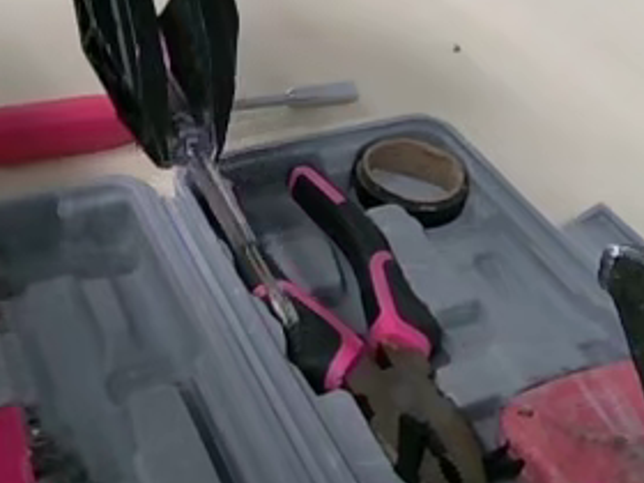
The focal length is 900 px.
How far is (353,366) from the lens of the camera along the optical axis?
0.868 ft

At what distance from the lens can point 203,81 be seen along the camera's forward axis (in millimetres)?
249

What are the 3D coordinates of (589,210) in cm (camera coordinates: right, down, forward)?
(9.8, -1.2, 34.6)

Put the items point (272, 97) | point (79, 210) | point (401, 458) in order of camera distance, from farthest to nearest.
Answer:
point (272, 97) → point (79, 210) → point (401, 458)

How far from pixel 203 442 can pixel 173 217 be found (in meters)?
0.085

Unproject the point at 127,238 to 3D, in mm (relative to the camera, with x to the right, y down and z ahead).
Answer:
(-67, -1, 306)

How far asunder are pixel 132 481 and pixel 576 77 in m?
0.304

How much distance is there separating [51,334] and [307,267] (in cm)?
8.8

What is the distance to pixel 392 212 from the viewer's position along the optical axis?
322 millimetres

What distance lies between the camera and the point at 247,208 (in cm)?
33.0

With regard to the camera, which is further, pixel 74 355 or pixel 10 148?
pixel 10 148

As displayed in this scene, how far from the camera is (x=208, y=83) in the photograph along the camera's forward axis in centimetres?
24.8

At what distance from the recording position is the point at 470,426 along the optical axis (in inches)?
10.17

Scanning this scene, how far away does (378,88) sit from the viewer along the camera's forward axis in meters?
0.417

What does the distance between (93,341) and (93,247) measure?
4.0cm

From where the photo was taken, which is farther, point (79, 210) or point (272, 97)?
point (272, 97)

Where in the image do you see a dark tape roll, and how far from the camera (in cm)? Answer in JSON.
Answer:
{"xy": [410, 175], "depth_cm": 34.9}

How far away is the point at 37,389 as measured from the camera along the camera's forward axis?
26.0cm
